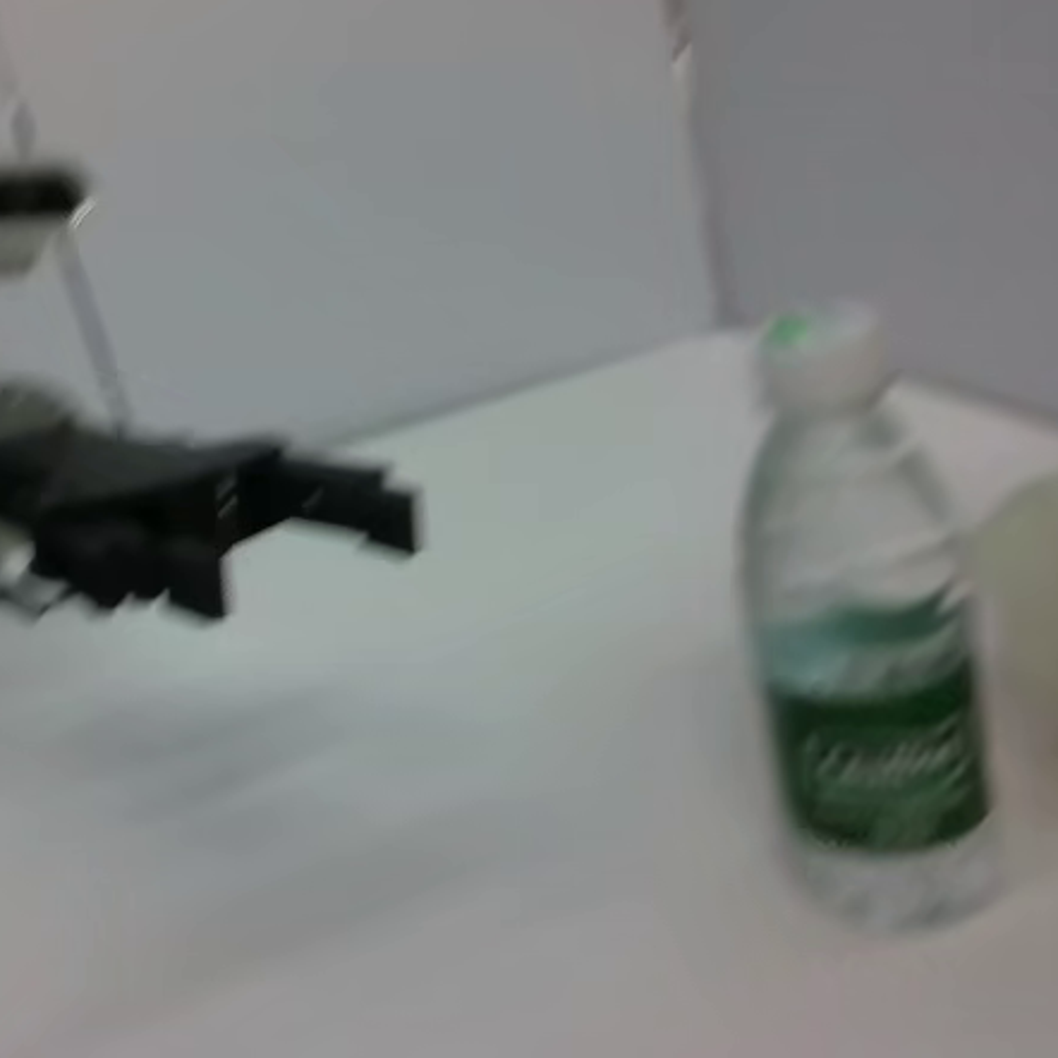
Question: Along its longest axis, how long is the bottle? A rough figure will do.
Answer: about 7 in

Question: please estimate depth for the bottle
A rough figure will do.
Answer: about 15 in

